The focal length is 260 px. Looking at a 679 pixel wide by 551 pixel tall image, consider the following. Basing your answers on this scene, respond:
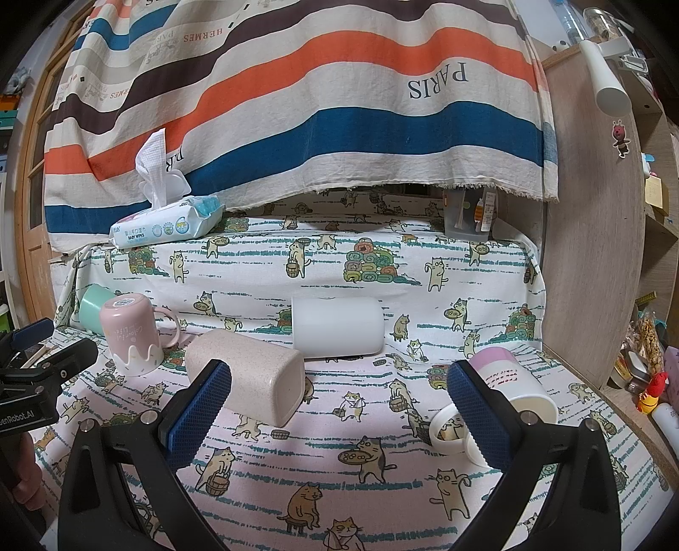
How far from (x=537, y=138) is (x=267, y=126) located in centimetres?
41.9

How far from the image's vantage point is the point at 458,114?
25.6 cm

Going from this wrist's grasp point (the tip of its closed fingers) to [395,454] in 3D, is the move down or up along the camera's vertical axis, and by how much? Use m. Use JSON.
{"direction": "down", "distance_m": 0.101}

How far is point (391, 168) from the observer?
1.111 feet

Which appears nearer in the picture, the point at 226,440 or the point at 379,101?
the point at 226,440

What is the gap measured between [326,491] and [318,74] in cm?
45.7

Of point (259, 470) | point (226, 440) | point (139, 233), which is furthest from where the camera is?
point (139, 233)

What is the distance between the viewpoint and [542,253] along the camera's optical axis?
13.58 inches

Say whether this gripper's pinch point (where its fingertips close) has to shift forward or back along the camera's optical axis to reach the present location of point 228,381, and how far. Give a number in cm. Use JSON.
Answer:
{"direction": "back", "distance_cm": 2.6}

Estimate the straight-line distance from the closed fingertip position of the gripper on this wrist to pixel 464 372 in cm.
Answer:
6.2

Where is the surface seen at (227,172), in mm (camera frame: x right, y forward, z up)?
(-191, 388, 195)

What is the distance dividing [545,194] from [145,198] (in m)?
0.72

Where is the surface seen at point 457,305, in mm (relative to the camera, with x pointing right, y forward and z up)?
(184, 376, -31)

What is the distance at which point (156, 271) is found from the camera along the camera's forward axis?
36.2cm

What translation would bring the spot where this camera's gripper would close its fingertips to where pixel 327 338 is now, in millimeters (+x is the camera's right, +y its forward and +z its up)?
(-14, 168, -24)

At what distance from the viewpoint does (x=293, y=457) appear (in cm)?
17.6

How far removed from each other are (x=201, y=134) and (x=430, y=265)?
441 millimetres

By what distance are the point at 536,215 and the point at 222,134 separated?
55.9 centimetres

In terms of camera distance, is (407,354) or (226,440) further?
(407,354)

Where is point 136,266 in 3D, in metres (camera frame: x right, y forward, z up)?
(-0.367, 0.366, 0.035)

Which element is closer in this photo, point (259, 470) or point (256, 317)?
point (259, 470)

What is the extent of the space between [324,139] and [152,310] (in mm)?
318

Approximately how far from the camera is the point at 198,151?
0.37 meters

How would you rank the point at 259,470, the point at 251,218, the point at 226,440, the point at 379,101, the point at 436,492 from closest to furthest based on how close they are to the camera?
the point at 436,492, the point at 259,470, the point at 226,440, the point at 379,101, the point at 251,218

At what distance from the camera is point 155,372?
0.27 meters

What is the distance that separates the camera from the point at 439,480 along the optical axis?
0.477 feet

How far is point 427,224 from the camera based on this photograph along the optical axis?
1.437ft
